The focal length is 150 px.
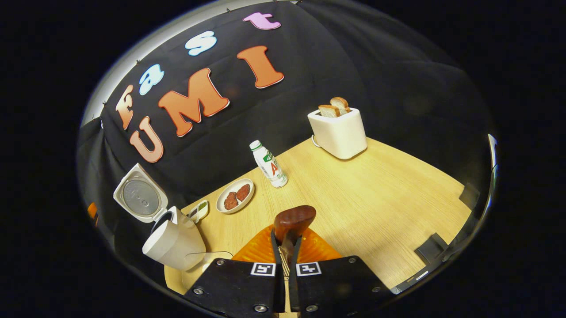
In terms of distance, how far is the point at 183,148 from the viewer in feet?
2.26

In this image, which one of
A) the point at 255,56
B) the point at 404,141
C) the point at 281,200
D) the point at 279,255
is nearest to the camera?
the point at 279,255

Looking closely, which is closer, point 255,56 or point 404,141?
point 255,56

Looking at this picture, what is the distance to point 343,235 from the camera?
0.770ft

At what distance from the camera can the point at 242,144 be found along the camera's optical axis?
75.4 centimetres

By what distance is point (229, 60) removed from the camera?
52.4 cm

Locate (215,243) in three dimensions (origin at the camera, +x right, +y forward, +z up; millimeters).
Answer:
(-233, 360, -312)

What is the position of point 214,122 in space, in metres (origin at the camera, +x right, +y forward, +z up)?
(-0.379, 0.669, 0.239)

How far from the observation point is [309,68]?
621 mm

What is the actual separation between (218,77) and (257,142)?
52.8 centimetres

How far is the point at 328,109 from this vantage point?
393 mm

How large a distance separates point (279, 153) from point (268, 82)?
465 mm

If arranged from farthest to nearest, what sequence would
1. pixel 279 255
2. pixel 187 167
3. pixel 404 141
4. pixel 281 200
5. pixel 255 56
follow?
pixel 187 167
pixel 404 141
pixel 255 56
pixel 281 200
pixel 279 255

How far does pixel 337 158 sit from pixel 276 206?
27.7 centimetres

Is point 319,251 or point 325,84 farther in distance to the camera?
point 325,84

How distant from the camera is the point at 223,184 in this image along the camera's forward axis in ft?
2.78

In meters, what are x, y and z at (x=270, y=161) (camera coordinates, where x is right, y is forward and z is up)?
(-0.043, 0.440, -0.001)

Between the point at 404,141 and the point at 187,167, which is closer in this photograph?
the point at 404,141

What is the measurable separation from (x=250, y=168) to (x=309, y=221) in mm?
757

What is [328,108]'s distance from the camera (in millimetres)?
391

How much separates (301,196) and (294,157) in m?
0.27

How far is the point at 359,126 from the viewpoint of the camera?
1.206 feet

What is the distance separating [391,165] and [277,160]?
0.51 meters
